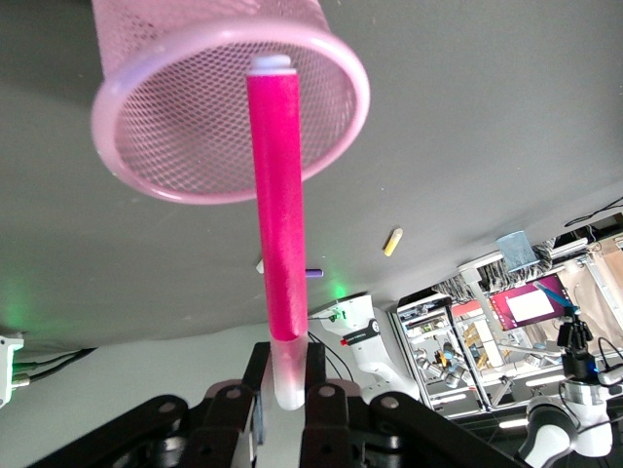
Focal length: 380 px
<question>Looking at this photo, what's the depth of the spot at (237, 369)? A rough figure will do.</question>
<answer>It's roughly 108 cm from the lens.</answer>
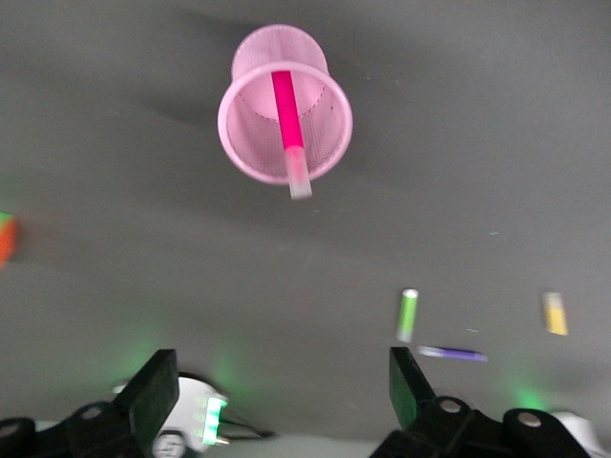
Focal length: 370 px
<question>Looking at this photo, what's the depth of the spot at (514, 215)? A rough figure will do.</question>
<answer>It's roughly 46 cm from the lens.</answer>
